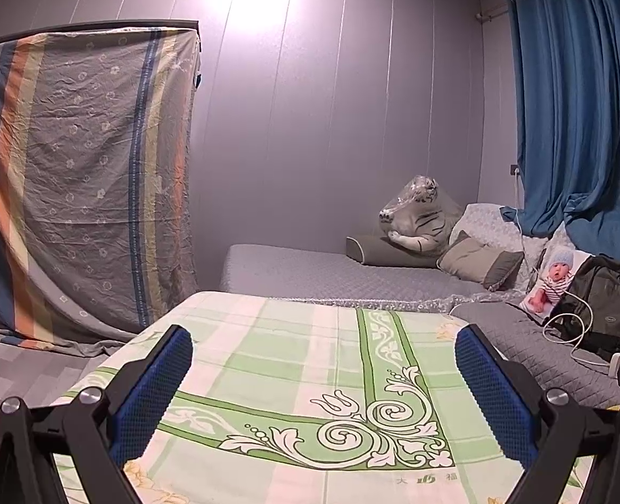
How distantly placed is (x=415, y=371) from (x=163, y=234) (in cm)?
129.7

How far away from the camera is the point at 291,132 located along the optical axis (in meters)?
1.998

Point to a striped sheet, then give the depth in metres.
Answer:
[75, 186], 1.247 metres

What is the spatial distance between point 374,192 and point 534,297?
129.9 cm

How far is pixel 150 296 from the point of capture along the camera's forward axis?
1446mm

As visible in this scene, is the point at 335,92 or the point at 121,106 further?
the point at 335,92

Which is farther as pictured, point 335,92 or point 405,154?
point 405,154

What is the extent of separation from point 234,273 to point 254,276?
0.297ft

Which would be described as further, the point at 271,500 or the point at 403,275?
the point at 403,275

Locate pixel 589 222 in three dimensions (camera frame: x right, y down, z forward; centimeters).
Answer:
(144.2, -12.8, 122.7)

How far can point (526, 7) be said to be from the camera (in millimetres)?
1545

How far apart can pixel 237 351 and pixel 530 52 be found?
2.565 metres

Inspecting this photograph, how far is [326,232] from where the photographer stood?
218.9 centimetres

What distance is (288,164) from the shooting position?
6.681 ft

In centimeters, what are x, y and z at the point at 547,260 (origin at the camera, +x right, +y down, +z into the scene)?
(122.9, 6.2, 137.8)

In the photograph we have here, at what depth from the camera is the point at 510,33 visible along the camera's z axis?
73.50 inches

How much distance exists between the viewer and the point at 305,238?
2.161 metres

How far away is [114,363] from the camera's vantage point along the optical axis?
17.02 inches
